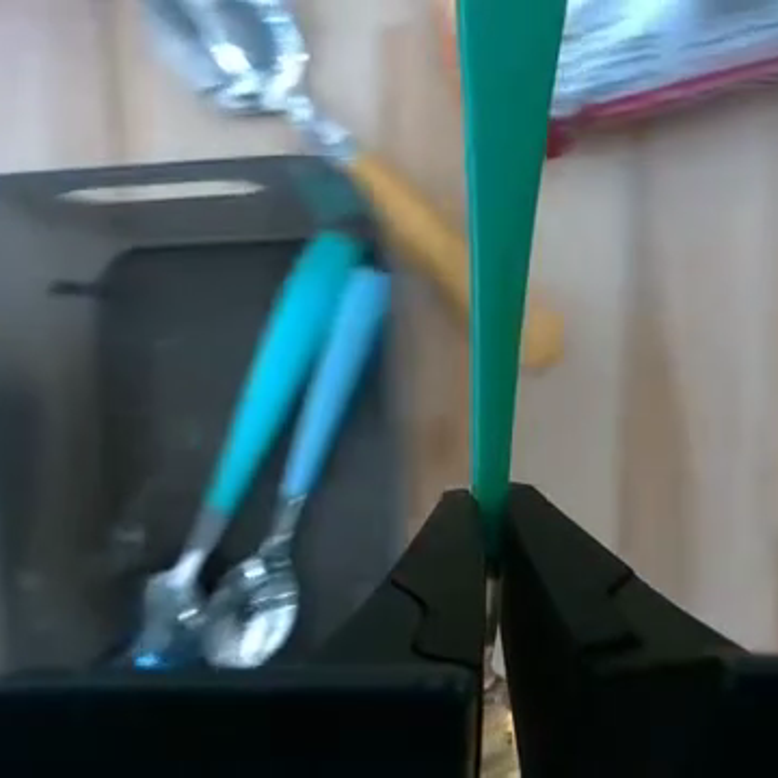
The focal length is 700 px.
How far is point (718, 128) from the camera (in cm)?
23.4
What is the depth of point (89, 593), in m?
0.283
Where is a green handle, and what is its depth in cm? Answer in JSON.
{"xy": [310, 294], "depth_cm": 24.4}
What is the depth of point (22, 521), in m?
0.281
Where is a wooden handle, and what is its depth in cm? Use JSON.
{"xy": [420, 230], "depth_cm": 24.8}
